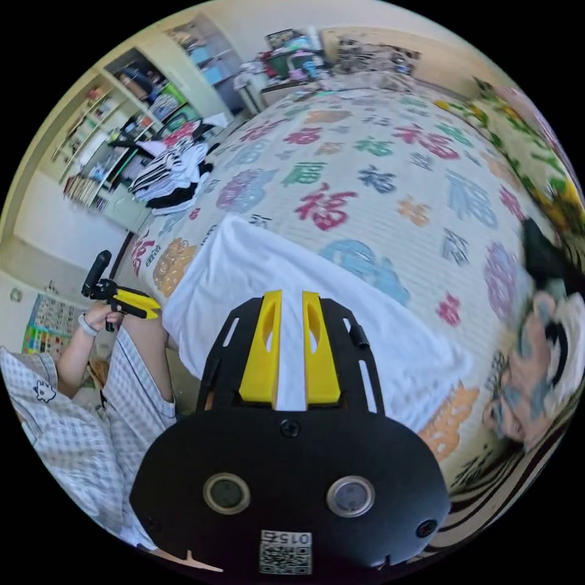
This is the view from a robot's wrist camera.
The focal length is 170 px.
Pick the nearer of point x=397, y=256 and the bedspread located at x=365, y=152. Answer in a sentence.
Comparing point x=397, y=256 with the bedspread located at x=365, y=152, the nearer to the camera is point x=397, y=256.
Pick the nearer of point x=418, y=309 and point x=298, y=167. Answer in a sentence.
Comparing point x=418, y=309 with point x=298, y=167, the nearer to the camera is point x=418, y=309.
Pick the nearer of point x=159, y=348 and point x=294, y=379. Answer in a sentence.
Comparing point x=159, y=348 with point x=294, y=379, the nearer to the camera is point x=294, y=379.
